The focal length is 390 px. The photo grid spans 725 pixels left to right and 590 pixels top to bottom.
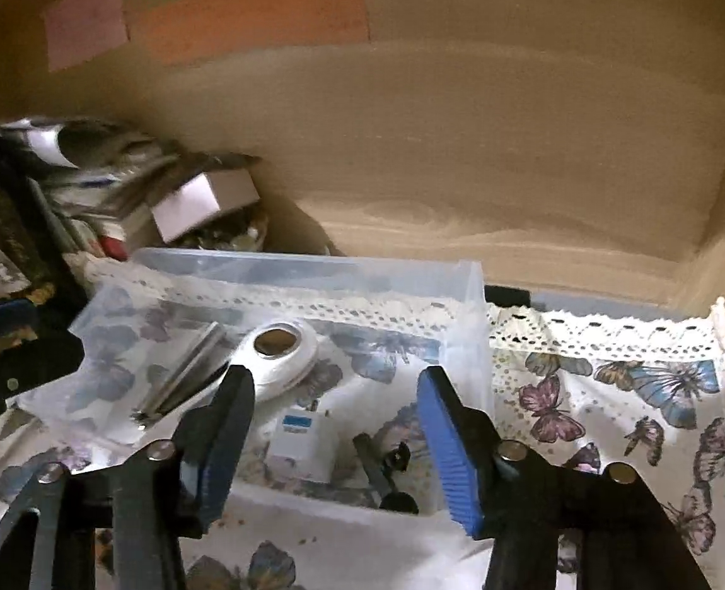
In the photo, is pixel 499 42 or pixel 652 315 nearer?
pixel 499 42

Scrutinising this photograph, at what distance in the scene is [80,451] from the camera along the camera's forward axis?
21.0 cm

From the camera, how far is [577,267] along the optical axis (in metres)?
0.324

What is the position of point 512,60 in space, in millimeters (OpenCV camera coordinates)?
(112, -166, 230)

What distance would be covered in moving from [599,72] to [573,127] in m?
0.051

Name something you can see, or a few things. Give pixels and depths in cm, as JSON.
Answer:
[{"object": "blue label", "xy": [297, 421], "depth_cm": 19.5}, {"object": "butterfly-print cloth", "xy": [628, 400], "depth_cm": 22.9}]

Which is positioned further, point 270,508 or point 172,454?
point 270,508

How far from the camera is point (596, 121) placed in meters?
0.238

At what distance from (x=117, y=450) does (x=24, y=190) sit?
0.239 m

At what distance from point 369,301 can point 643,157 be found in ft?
0.846

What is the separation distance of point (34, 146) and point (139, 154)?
10.6 cm

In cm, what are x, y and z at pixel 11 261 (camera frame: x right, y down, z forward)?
(-30.5, -2.6, 23.6)

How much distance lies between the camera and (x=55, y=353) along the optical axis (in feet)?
0.392

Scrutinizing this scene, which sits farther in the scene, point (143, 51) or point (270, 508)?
point (143, 51)

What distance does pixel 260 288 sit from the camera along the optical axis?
299 mm

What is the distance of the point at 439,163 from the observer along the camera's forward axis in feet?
0.984

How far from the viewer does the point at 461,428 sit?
0.091 m

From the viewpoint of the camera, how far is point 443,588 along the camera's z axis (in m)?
0.158
